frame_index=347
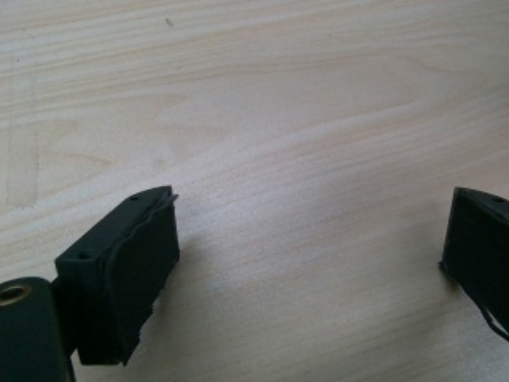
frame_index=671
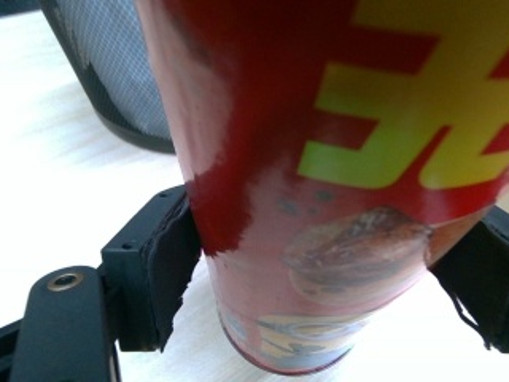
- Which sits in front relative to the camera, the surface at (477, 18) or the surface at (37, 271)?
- The surface at (477, 18), by the look of it.
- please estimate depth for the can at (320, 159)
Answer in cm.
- That's 4.4 cm.
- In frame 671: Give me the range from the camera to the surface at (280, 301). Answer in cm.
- I'd estimate 7.8 cm.
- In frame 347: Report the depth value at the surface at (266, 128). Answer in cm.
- The depth is 13.0 cm.
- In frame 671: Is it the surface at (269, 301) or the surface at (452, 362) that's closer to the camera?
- The surface at (269, 301) is closer to the camera.
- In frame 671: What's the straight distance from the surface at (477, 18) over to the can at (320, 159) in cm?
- Approximately 2.2 cm.
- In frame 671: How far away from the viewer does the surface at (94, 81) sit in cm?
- Approximately 27.1 cm.
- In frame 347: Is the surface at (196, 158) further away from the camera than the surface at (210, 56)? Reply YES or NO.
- NO
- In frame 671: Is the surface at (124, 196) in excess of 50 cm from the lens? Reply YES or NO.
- NO
